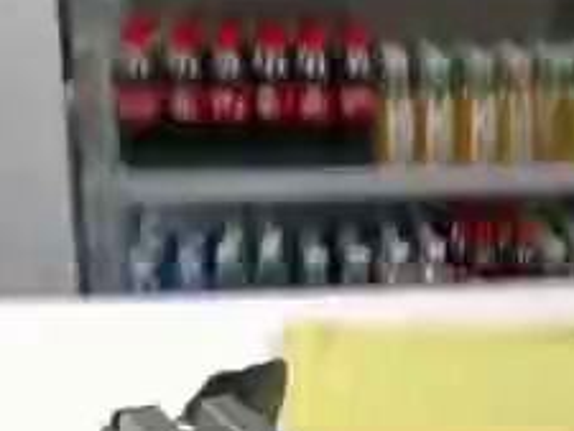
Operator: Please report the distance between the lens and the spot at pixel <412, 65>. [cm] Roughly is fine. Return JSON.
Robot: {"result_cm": 144}
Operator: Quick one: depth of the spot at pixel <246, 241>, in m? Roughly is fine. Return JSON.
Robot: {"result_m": 1.54}
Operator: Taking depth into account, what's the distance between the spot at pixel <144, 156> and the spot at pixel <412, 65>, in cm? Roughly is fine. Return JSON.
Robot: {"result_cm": 48}
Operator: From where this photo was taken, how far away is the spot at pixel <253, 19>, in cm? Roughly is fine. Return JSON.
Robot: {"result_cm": 160}
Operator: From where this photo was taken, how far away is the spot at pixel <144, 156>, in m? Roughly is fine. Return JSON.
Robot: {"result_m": 1.46}
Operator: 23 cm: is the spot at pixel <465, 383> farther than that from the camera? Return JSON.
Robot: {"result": true}
